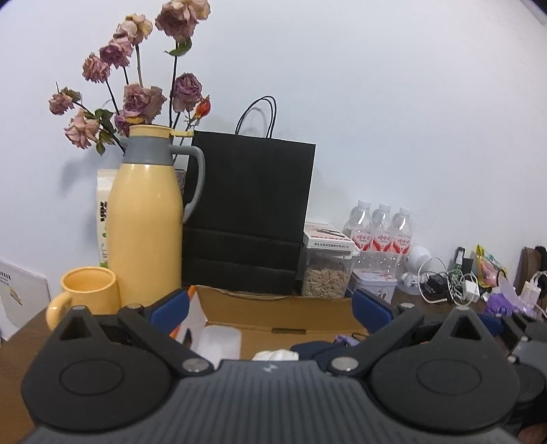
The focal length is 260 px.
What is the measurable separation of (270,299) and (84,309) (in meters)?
0.332

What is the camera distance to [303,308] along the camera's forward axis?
0.399m

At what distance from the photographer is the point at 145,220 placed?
1.147 ft

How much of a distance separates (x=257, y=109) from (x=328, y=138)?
186mm

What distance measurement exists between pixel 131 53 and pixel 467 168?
92.2 centimetres

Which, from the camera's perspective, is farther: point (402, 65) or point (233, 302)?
point (402, 65)

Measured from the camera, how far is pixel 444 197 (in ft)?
2.100

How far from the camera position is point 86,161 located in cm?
55.5

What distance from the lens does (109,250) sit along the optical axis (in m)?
0.356

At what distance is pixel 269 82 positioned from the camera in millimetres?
550

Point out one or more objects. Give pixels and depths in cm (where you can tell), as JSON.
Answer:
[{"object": "yellow mug", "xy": [87, 295], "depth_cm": 27.6}, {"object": "white wad", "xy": [275, 355]}, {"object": "clear tub", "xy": [219, 342]}, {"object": "yellow thermos", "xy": [145, 225], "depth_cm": 35.1}, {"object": "black paper bag", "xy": [248, 215], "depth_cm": 50.7}]

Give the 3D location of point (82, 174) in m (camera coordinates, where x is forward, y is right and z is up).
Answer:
(0.562, -0.531, 0.149)

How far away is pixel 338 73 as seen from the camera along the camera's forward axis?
55.2cm

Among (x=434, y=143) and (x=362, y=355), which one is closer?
(x=362, y=355)

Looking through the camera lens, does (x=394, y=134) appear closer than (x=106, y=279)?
No

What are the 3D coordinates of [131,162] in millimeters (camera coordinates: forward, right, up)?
(344, -216, 101)

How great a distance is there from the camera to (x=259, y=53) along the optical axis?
1.737 ft

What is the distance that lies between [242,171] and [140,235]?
9.28 inches
